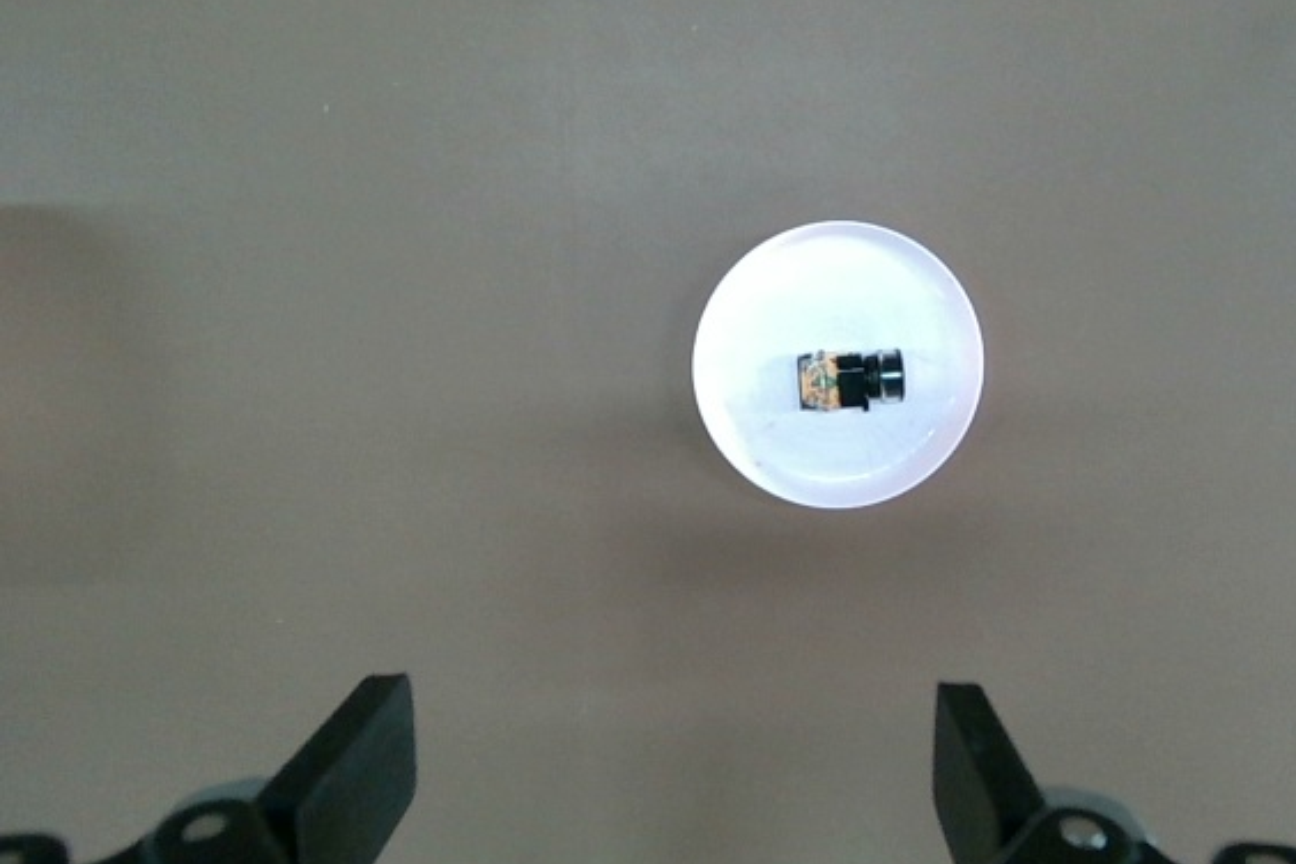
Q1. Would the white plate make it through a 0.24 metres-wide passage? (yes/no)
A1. Yes.

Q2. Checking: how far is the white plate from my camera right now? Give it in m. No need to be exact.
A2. 0.57

